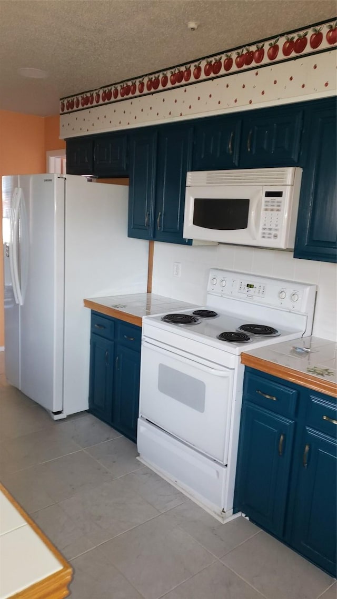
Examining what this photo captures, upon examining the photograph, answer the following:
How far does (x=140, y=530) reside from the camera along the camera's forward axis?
231 centimetres

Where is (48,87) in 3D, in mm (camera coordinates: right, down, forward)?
(-935, -1648, 3598)

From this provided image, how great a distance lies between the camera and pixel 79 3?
6.96 ft

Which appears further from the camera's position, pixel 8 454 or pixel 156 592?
pixel 8 454

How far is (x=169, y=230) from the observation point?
315 centimetres

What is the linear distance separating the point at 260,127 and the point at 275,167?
0.25 meters

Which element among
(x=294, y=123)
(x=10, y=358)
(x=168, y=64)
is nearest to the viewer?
(x=294, y=123)

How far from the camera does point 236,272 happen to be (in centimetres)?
297

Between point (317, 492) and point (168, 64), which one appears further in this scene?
point (168, 64)

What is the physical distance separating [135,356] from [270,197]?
1.33m

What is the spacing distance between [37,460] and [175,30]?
2580mm

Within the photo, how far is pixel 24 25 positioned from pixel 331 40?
5.04 ft

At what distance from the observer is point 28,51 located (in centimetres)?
278

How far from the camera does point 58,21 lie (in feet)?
7.63

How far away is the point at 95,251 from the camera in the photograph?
3.41 meters

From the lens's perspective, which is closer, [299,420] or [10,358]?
[299,420]

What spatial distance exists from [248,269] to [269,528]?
148 cm

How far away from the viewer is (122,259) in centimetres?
359

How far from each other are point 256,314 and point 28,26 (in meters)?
2.02

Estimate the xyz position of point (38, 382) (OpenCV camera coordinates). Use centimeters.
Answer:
(-100, 63, 355)

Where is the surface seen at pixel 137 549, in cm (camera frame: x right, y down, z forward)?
(-14, 118, 218)

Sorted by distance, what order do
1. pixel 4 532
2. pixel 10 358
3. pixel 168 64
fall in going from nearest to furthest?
pixel 4 532 → pixel 168 64 → pixel 10 358

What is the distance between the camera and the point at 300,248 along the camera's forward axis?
2379 mm
